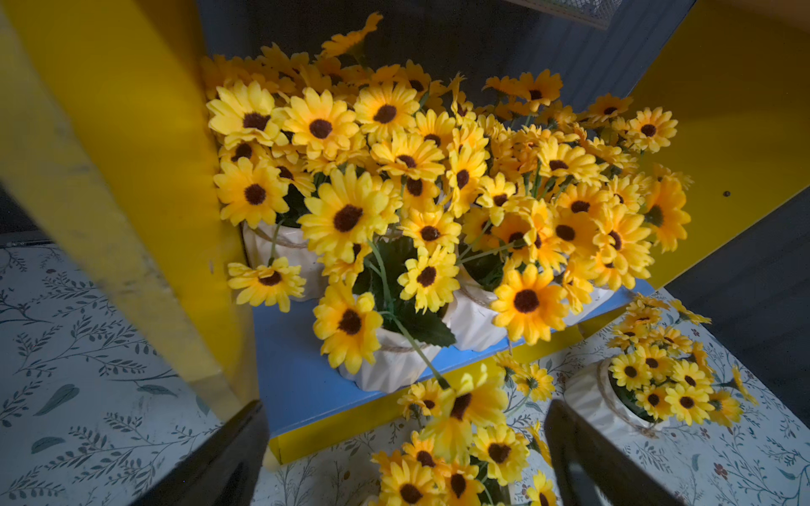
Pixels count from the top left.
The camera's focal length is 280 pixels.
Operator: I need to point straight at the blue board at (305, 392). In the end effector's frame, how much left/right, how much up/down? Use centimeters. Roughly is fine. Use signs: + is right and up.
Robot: (-7, -9)
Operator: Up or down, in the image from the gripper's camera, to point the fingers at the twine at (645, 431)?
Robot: down
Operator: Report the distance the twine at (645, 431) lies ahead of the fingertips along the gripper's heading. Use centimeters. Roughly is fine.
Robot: 15
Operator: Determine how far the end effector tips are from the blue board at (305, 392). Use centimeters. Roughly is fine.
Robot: 15
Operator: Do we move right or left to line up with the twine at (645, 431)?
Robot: right
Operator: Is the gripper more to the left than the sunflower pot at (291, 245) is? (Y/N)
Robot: N
